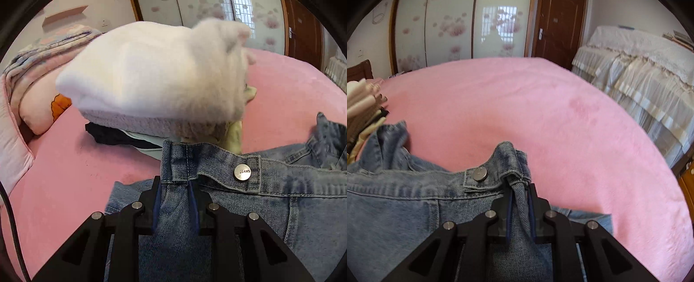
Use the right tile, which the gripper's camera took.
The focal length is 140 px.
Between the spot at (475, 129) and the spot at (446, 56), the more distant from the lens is the spot at (446, 56).
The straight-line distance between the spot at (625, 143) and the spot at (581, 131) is 4.3 inches.
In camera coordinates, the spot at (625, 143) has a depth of 9.0 inches.
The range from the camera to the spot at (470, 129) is 8.9 inches.
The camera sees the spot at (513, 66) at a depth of 28.5 inches.
